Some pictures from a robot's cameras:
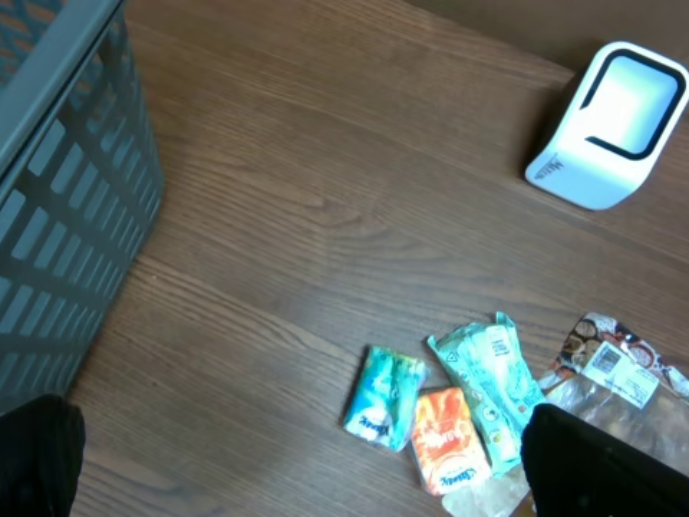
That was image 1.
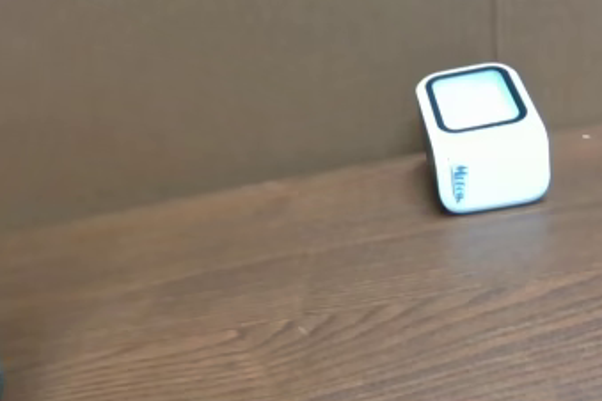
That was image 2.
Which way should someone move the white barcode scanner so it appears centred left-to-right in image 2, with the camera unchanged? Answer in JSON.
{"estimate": "left"}
